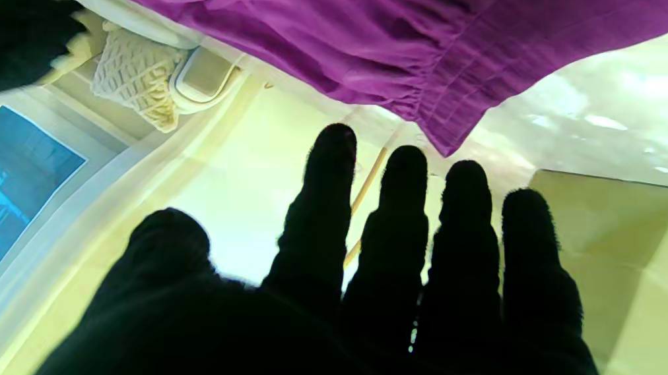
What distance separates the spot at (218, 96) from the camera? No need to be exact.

~72 centimetres

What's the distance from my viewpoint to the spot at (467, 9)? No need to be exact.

~14 centimetres

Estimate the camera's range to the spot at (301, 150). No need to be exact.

~69 centimetres

